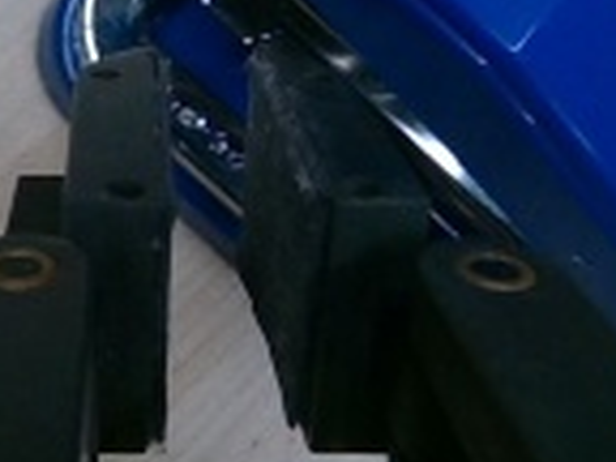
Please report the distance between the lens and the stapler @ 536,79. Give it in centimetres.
10.8 centimeters
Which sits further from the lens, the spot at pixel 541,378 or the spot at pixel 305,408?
the spot at pixel 305,408
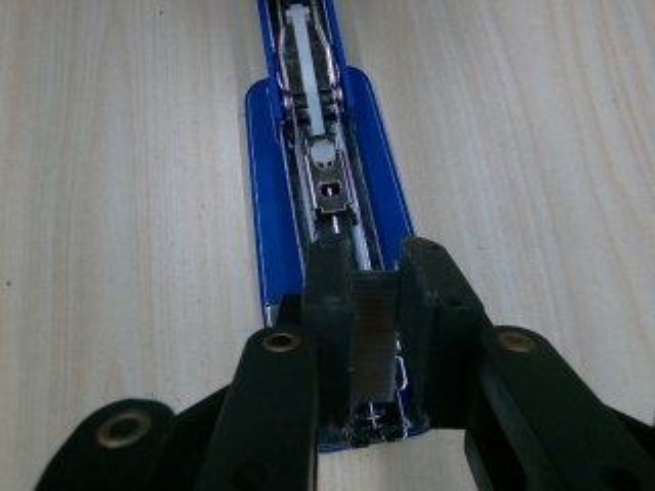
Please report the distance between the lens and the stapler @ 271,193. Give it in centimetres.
15.7 centimeters
